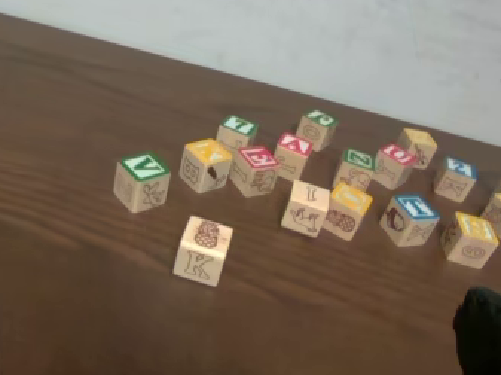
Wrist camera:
the plain tan block @ (308,209) width across	2.9cm.
the plain tan block @ (308,209) distance from lens	36.8cm.
